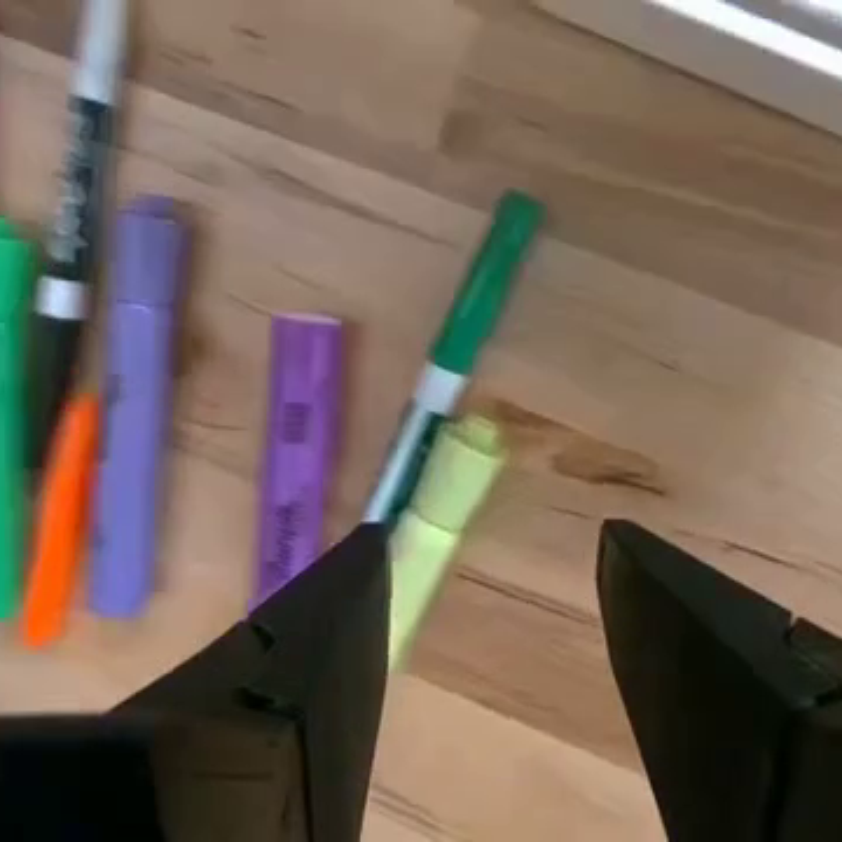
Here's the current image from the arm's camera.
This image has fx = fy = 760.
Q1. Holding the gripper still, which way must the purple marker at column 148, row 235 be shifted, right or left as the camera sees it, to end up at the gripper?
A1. Right.

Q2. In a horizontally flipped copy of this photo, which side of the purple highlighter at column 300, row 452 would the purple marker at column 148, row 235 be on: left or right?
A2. Right.

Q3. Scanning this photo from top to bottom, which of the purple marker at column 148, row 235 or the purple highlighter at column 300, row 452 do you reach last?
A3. The purple highlighter.

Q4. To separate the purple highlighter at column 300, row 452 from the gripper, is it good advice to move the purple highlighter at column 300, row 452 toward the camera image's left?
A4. Yes.

